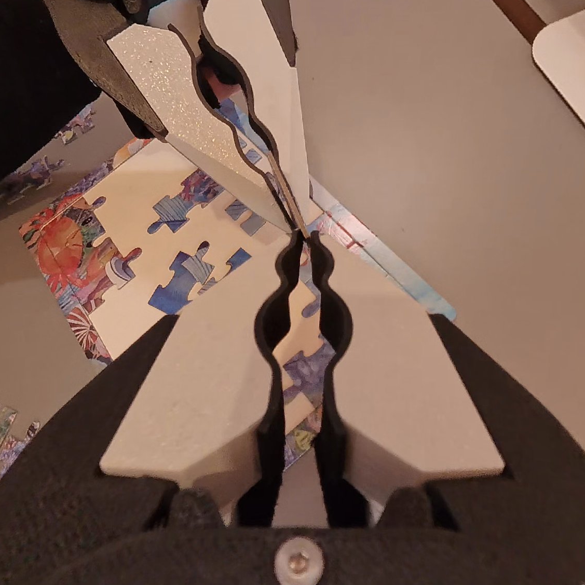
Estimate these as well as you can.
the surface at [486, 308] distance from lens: 10.1in
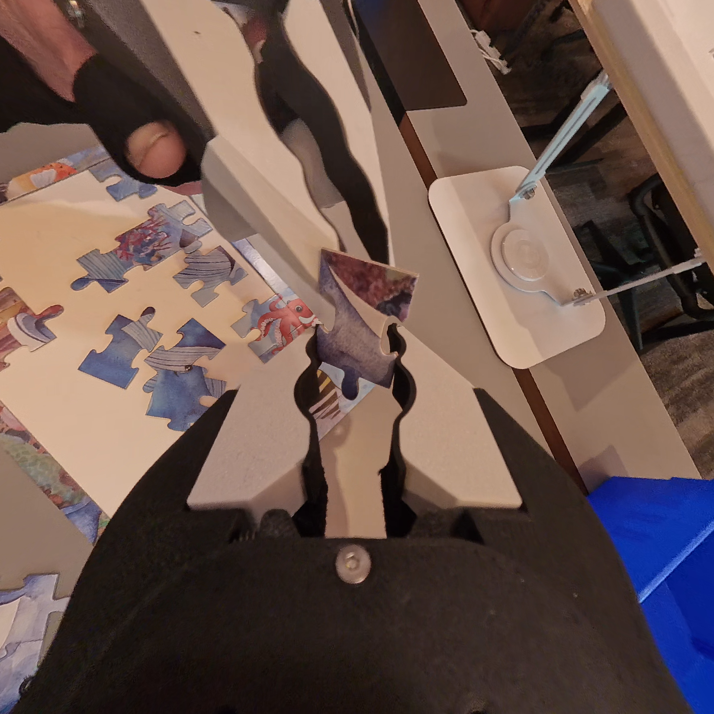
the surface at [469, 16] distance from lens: 64.9in
